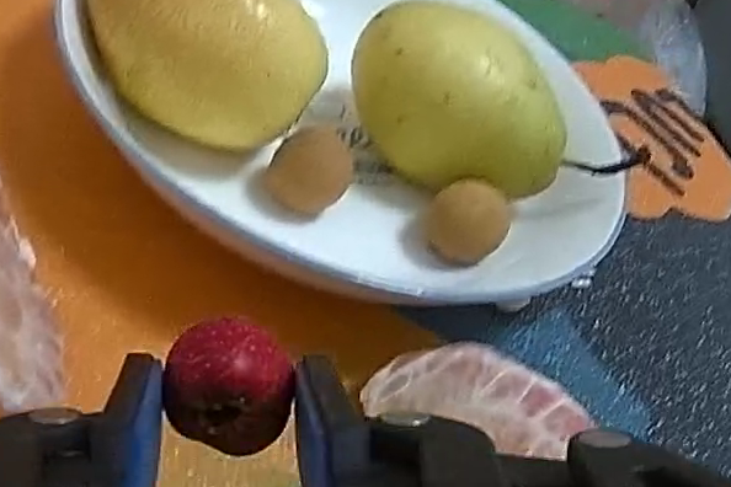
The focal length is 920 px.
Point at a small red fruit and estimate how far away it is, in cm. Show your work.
Location: (229, 374)
Opposite edges: (228, 317), (228, 454)
Span in the image = 454 - 317 = 137 px
True span ≈ 2.1 cm
Distance = focal length × true span / span in the image = 920 × 2.1 / 137 = 14.1 cm
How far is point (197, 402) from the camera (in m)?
0.134
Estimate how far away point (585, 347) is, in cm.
29.5
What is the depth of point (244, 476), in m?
0.223
